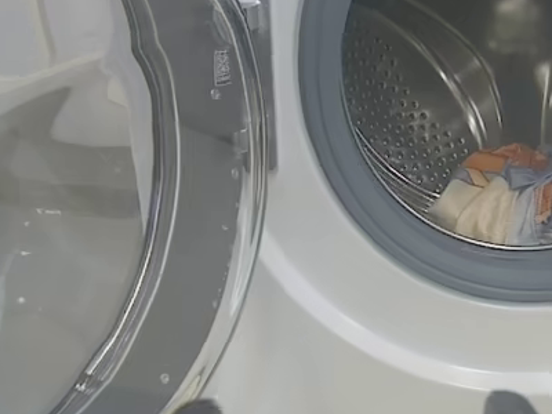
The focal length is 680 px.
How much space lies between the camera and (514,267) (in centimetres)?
50.3

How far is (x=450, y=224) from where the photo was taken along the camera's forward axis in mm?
612

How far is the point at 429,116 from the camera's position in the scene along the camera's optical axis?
683 mm

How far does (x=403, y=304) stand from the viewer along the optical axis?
0.52 metres

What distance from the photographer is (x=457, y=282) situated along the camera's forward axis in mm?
505

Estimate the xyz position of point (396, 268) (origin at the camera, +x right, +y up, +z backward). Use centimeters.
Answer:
(9.3, -4.8, -51.3)

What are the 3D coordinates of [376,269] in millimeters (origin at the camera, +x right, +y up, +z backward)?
(77, -49, -517)

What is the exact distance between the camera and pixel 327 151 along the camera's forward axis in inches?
19.33

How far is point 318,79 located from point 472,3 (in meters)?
0.33

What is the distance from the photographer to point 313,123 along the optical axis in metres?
0.48

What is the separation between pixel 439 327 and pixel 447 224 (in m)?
0.13

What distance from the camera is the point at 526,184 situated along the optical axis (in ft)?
1.92

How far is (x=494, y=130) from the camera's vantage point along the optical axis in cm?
74.8

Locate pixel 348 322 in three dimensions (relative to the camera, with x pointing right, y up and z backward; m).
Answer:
(0.058, -0.093, -0.535)
